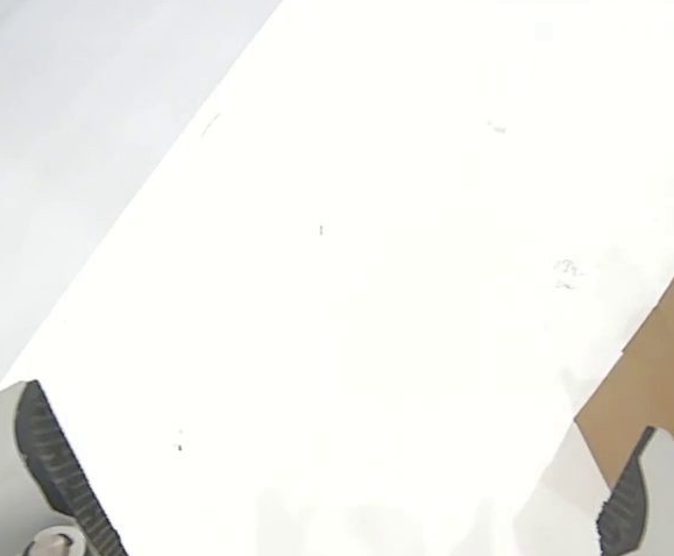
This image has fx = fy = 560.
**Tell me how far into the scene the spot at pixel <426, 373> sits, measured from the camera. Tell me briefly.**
Roughly 333 millimetres.

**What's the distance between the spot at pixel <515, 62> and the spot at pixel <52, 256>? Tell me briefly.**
About 1207 millimetres.

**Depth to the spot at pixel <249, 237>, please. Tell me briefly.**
I'd estimate 406 millimetres.

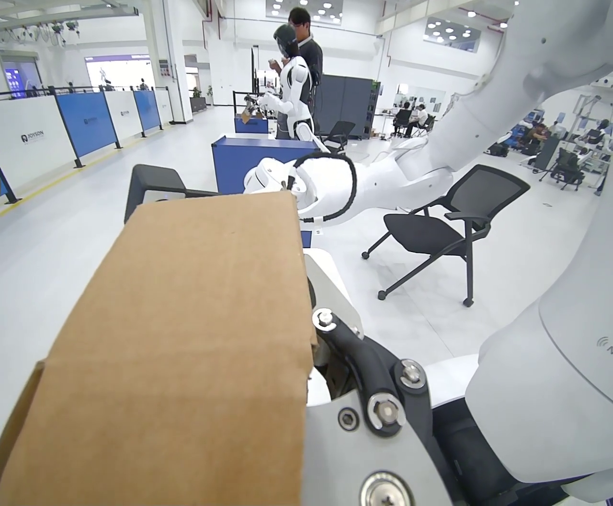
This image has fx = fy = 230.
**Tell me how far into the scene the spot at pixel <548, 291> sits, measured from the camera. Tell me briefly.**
Roughly 282 millimetres.

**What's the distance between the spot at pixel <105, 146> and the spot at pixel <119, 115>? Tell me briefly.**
About 844 millimetres.

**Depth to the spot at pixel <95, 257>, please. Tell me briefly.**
I'd estimate 1671 millimetres.

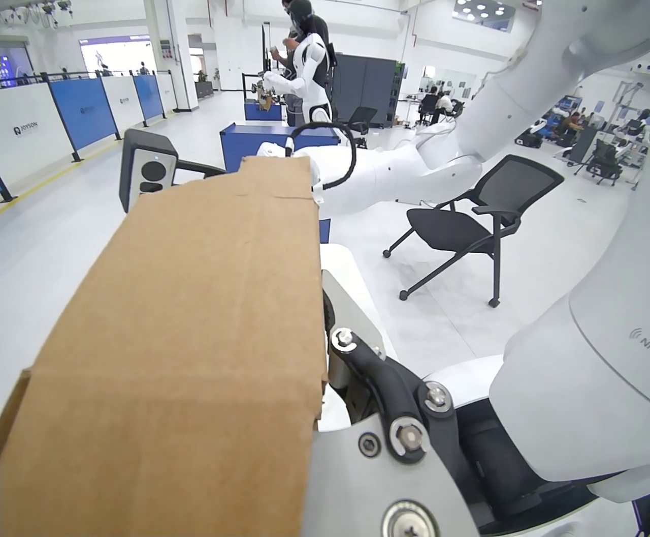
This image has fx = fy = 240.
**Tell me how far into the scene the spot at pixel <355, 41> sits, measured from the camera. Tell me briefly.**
Roughly 5565 millimetres.

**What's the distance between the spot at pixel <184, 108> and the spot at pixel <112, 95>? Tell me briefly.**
About 2480 millimetres.

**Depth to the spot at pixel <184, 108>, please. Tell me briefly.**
I'd estimate 6121 millimetres.

